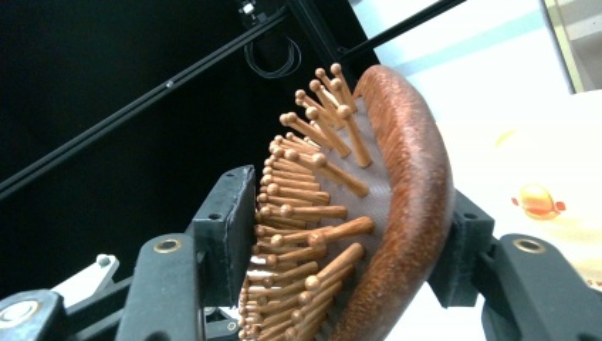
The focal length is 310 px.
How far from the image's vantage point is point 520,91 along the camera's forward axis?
1283mm

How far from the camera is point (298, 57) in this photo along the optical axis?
1497 millimetres

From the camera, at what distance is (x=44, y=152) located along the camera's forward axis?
1042 millimetres

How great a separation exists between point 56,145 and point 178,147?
1.304 feet

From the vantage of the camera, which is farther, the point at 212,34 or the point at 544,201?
the point at 212,34

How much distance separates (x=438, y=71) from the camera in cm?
146.5

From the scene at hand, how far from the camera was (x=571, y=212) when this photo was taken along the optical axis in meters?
0.16

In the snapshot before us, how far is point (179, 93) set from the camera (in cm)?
124.7

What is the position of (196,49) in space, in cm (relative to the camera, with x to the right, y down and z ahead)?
(-43.2, -50.7, 128.4)

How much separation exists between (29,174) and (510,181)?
4.297 feet

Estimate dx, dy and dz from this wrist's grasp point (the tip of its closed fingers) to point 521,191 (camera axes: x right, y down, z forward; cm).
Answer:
(11.5, 0.5, 5.9)

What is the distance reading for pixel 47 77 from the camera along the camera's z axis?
1.04m

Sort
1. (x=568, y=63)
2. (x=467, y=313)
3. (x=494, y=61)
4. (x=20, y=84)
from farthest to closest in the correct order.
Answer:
(x=494, y=61) → (x=568, y=63) → (x=20, y=84) → (x=467, y=313)

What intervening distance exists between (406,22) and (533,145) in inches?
43.14

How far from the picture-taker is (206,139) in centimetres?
131.2

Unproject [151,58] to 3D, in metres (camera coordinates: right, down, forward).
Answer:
(-0.578, -0.432, 1.191)

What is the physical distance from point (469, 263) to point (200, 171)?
1308 mm

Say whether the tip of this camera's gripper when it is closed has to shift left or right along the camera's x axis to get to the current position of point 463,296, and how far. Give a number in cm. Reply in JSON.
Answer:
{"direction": "right", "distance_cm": 3.3}

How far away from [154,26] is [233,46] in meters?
0.31

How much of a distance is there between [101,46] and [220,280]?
1.34m

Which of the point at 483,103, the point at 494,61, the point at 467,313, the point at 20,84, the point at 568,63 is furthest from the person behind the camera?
the point at 483,103

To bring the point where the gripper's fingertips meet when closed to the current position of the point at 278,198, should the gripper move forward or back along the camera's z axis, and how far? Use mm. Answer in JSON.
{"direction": "back", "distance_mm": 19}

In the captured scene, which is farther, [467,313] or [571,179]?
[467,313]

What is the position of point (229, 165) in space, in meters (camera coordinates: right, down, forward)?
(-0.313, -0.021, 1.366)

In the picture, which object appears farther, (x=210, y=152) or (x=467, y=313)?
(x=210, y=152)

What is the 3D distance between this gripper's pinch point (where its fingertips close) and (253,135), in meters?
1.34

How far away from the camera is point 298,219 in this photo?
9.0 cm
